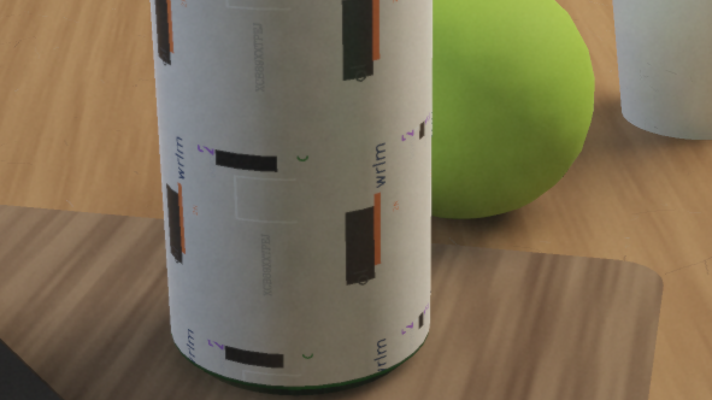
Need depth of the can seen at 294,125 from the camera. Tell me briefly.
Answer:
0.361 m.
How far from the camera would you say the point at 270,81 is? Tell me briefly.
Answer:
That's 0.357 m.
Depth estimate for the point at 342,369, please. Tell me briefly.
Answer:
It's about 0.388 m away.
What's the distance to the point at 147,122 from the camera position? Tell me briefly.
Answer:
0.563 m or so.
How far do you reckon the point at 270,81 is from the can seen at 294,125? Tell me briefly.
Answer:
The distance is about 0.012 m.
